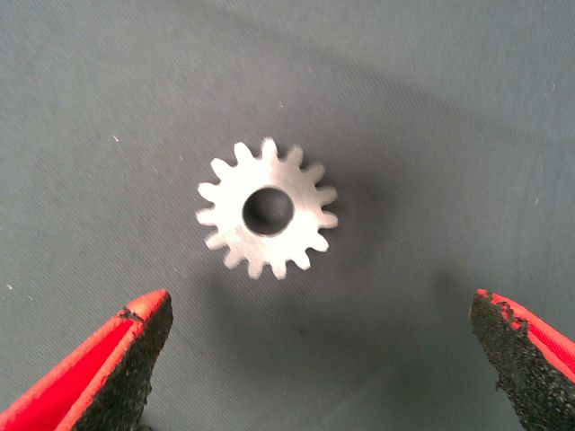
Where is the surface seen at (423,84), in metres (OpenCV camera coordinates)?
(0.050, -0.048, 0.132)

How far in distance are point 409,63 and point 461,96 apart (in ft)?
0.082

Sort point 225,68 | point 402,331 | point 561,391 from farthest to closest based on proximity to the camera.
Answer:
point 402,331
point 225,68
point 561,391

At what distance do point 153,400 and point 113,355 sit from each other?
0.085 metres

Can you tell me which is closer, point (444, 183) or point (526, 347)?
point (526, 347)

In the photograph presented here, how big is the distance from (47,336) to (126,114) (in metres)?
0.091

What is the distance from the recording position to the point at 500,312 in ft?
0.279

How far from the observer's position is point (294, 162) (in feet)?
0.361

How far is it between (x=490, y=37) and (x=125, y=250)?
0.536 feet

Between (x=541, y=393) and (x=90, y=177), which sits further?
(x=90, y=177)

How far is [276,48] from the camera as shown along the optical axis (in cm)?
12.6

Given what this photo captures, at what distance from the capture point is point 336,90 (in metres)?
0.129

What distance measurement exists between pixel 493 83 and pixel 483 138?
2.2 cm

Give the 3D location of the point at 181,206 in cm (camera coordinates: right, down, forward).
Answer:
(-4.3, -0.2, 13.1)

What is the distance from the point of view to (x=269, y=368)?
0.141 m

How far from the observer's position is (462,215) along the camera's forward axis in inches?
5.57

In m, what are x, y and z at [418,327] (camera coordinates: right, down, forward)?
(0.053, 0.050, 0.147)

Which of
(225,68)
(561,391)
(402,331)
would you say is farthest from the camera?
(402,331)

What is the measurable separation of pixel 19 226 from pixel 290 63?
0.118m

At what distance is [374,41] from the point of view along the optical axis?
0.128 metres

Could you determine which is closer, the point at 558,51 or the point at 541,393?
the point at 541,393

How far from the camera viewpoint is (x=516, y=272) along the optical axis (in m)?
0.148

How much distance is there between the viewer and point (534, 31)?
0.135 m
